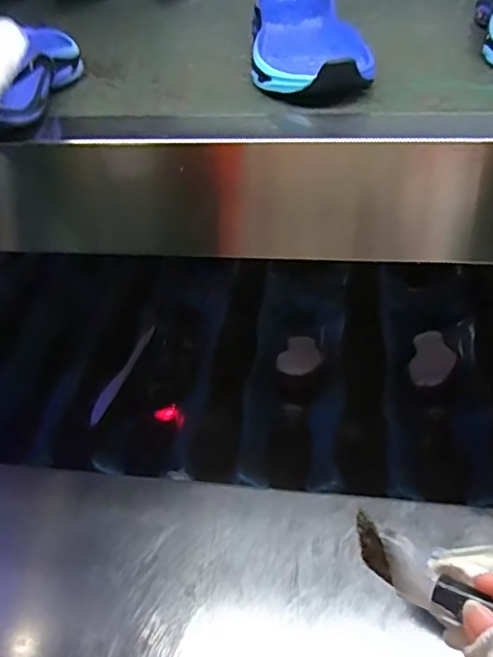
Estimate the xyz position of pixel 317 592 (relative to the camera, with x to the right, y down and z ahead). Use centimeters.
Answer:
(7.2, 26.8, 59.1)

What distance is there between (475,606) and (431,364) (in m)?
0.501

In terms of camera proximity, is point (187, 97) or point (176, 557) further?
point (176, 557)

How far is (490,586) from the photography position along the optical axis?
29.2 cm

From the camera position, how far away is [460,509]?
0.661 m

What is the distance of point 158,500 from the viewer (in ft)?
2.226

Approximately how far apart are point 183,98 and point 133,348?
48.3 centimetres

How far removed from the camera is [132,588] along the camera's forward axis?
60.0 centimetres

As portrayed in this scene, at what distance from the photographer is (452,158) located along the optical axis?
596mm

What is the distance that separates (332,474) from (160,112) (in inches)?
19.24

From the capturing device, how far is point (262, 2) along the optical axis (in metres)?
0.535

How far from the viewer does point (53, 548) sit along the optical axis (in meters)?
0.643

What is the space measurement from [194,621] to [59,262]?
738mm

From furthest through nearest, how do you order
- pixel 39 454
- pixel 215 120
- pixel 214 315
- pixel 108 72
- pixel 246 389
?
pixel 214 315, pixel 246 389, pixel 39 454, pixel 108 72, pixel 215 120

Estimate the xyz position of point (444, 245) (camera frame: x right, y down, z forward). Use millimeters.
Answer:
(230, -96, 686)

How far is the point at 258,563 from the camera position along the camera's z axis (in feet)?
2.015

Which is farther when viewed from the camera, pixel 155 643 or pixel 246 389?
pixel 246 389

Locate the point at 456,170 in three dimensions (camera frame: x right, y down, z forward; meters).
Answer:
(0.217, -0.163, 0.610)

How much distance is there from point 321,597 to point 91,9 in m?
0.714

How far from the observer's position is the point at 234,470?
0.767m

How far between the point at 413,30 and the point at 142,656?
646 mm

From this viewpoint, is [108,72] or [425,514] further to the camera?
[425,514]

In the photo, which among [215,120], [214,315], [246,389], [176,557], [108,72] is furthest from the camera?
[214,315]
